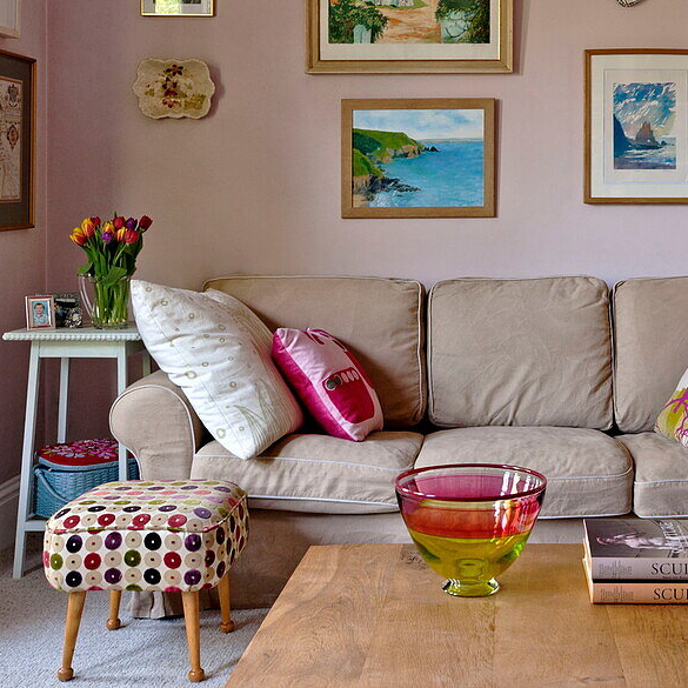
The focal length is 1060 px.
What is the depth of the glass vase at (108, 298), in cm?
332.8
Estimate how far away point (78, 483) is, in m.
3.162
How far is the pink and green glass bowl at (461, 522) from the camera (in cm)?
177.5
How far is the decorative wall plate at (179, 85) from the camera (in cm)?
368.9
